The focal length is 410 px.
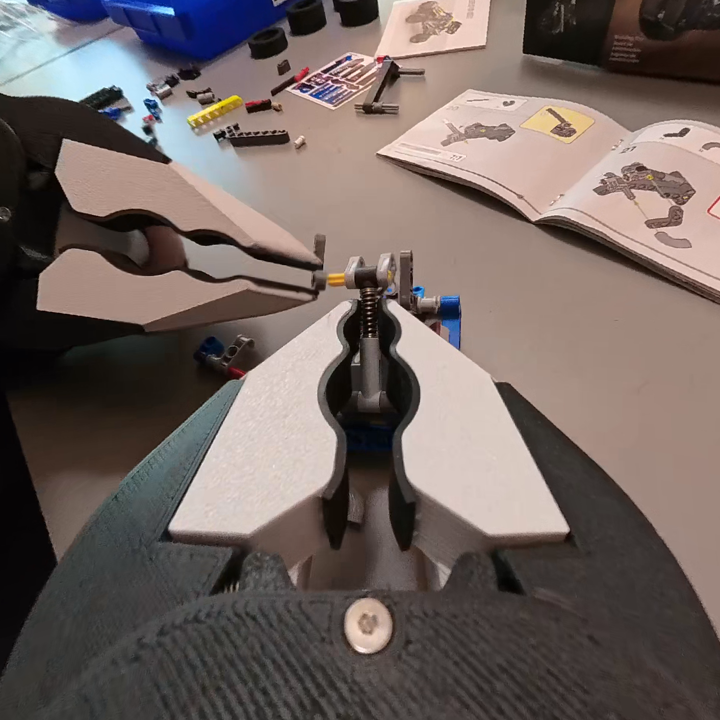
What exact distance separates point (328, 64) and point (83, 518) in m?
0.43

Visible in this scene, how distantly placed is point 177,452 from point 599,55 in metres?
0.38

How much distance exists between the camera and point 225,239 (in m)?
0.15

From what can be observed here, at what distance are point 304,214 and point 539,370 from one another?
0.18 metres

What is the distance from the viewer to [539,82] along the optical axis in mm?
306

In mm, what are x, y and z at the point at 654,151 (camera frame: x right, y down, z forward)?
(163, -116, 219)

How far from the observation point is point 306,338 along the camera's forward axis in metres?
0.11

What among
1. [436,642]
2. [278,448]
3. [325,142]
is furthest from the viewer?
[325,142]

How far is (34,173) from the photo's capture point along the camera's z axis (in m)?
0.15

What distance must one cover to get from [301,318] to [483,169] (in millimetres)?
147

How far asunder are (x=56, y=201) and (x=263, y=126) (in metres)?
0.25

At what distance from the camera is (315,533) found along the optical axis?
0.07 m

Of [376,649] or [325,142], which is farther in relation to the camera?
[325,142]

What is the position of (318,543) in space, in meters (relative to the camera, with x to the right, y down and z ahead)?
(-0.008, 0.034, 0.078)

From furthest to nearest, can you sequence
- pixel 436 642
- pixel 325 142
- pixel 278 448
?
pixel 325 142 → pixel 278 448 → pixel 436 642

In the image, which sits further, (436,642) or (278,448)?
(278,448)

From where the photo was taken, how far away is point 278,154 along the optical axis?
1.073 feet

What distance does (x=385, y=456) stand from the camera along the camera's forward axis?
17.7 cm

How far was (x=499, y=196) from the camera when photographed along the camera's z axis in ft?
0.77

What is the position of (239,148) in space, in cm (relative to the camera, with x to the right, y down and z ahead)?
(-10.3, -18.2, 34.4)

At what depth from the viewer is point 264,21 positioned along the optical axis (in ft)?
1.58

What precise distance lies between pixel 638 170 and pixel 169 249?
25.5 cm
